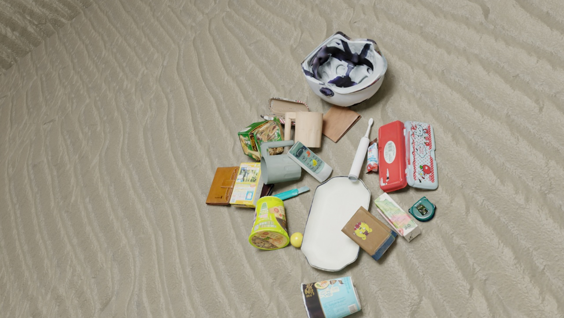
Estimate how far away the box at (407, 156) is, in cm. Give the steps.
Opposite edges: (395, 120), (395, 191)
Real size across the line of sight ~ 18.6 cm
Size in the image = 191 - 120 = 71 px
Focal length ~ 400 px
Distance from the camera = focal length * real size / size in the image = 400 * 18.6 / 71 = 104.8 cm
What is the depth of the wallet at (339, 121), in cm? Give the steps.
Opposite edges: (349, 108), (323, 134)
Real size across the line of sight ~ 11.3 cm
Size in the image = sqrt((349 - 323)**2 + (134 - 108)**2) = 37 px
Distance from the camera = focal length * real size / size in the image = 400 * 11.3 / 37 = 122.2 cm
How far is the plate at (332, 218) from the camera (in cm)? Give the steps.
Opposite edges: (346, 176), (324, 271)
Real size across the line of sight ~ 25.8 cm
Size in the image = sqrt((346 - 324)**2 + (271 - 176)**2) = 98 px
Distance from the camera = focal length * real size / size in the image = 400 * 25.8 / 98 = 105.3 cm
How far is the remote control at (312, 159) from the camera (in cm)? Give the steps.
Opposite edges: (291, 146), (329, 177)
Real size across the line of sight ~ 13.8 cm
Size in the image = sqrt((329 - 291)**2 + (177 - 146)**2) = 49 px
Distance from the camera = focal length * real size / size in the image = 400 * 13.8 / 49 = 112.7 cm
